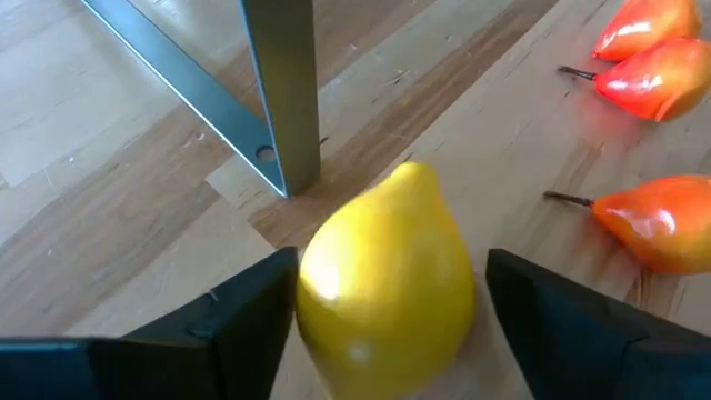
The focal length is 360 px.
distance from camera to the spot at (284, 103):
8.3 centimetres
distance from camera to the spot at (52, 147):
12.7 centimetres
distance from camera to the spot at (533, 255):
12.1 centimetres
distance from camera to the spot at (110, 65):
14.5 centimetres
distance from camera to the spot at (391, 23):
16.5 centimetres
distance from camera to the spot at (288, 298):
9.4 centimetres
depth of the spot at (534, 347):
7.9 centimetres
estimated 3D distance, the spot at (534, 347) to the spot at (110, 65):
17.9 centimetres
